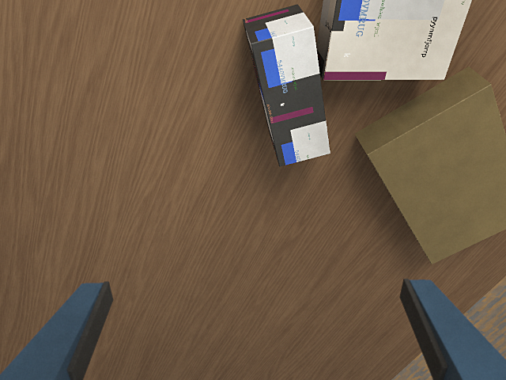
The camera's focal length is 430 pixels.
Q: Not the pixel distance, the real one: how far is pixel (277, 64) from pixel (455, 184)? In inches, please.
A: 12.0
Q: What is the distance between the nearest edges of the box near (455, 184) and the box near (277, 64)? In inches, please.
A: 2.2
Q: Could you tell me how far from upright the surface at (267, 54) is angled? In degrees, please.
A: 90
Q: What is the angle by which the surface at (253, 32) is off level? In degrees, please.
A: 90
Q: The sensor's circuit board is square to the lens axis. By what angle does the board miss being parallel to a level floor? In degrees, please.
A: 40
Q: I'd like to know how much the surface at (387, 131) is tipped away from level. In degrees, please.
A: 90
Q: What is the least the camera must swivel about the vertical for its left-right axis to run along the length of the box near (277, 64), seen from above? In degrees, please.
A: 77
